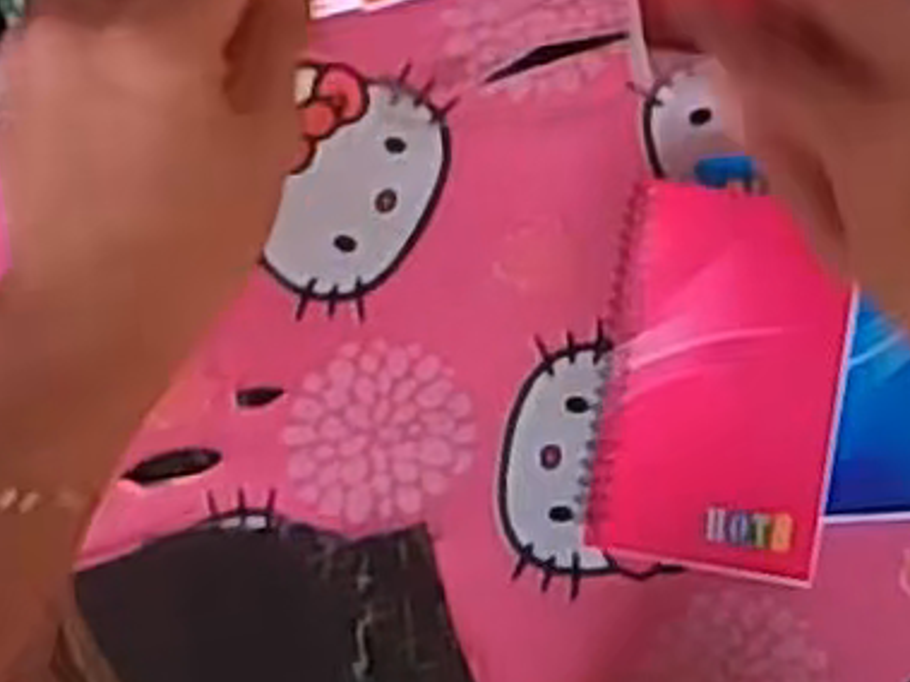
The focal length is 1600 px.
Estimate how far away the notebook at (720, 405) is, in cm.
56.0
